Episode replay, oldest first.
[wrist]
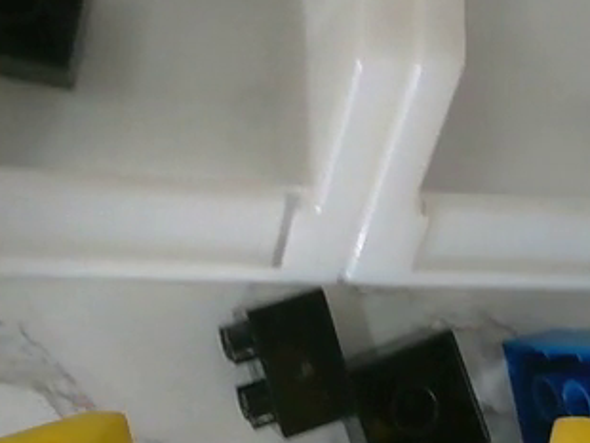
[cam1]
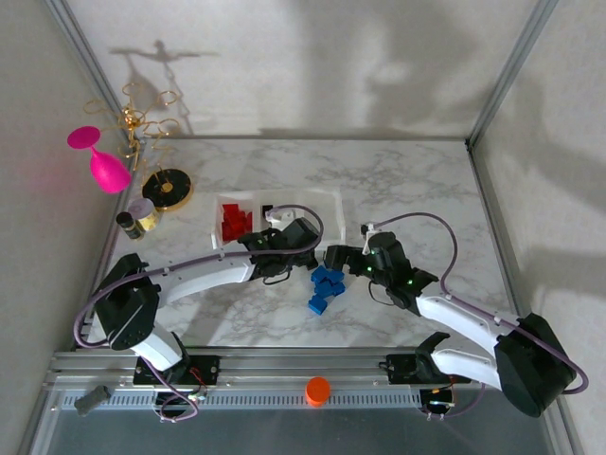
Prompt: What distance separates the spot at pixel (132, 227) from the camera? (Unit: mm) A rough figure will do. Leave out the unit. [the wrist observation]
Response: 161

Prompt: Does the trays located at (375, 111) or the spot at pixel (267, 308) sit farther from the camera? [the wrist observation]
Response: spot at pixel (267, 308)

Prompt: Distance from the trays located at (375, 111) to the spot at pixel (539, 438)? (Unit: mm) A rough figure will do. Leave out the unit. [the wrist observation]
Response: 118

